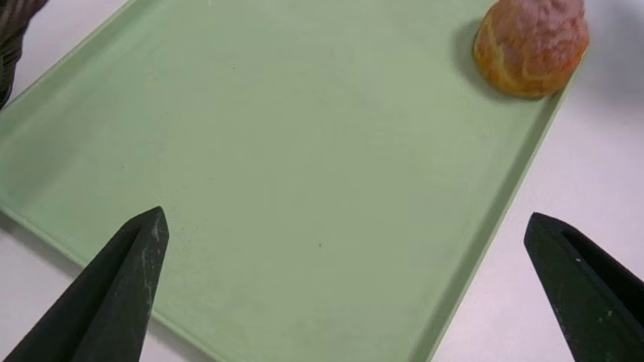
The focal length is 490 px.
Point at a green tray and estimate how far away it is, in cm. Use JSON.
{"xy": [273, 106], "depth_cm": 31.0}
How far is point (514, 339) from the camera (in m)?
0.30
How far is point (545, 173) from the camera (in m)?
0.34
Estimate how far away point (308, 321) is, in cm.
27.4
